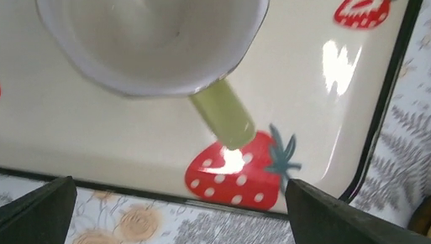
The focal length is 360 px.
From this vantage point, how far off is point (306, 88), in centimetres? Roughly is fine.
27
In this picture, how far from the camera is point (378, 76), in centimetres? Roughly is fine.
27
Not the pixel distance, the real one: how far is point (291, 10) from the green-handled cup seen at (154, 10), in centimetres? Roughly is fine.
9
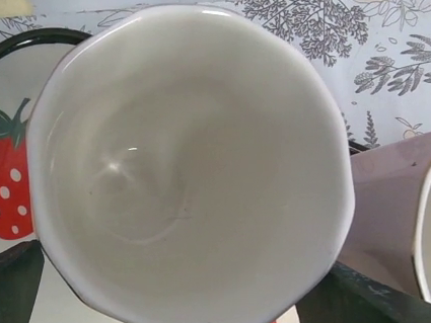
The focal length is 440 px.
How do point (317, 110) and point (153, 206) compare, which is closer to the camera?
point (317, 110)
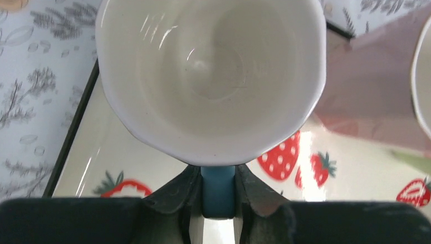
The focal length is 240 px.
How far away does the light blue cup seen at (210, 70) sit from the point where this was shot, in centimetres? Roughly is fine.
12
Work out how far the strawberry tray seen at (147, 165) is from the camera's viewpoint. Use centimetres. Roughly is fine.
19
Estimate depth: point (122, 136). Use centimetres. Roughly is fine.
19
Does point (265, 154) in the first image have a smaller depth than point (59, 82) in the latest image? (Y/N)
N
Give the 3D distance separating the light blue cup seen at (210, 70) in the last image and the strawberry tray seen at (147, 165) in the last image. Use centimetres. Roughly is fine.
11
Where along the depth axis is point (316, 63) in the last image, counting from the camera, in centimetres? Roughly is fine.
9
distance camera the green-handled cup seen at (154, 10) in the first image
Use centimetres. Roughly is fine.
24
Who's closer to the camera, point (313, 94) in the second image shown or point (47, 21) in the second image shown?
point (313, 94) in the second image shown
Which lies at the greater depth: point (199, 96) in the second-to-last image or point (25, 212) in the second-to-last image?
point (25, 212) in the second-to-last image
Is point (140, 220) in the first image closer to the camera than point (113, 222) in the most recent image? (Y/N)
N
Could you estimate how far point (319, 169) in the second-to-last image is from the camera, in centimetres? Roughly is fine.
11
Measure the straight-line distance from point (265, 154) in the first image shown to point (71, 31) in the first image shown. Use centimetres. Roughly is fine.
17
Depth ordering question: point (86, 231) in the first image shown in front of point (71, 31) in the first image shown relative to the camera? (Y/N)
N
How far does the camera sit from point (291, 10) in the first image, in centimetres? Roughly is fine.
25
